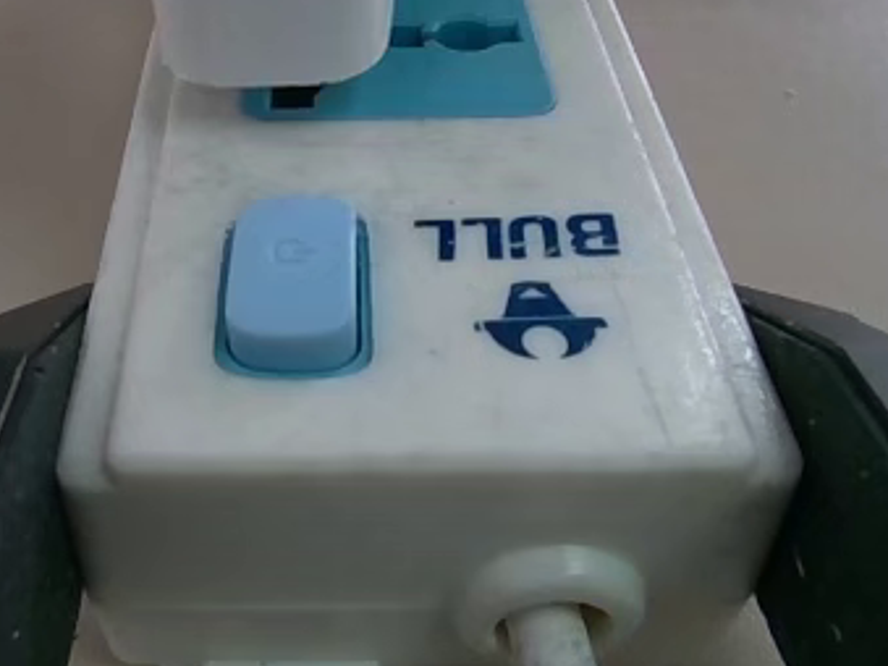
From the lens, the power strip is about 0.08 m away.
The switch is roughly 0.01 m across.
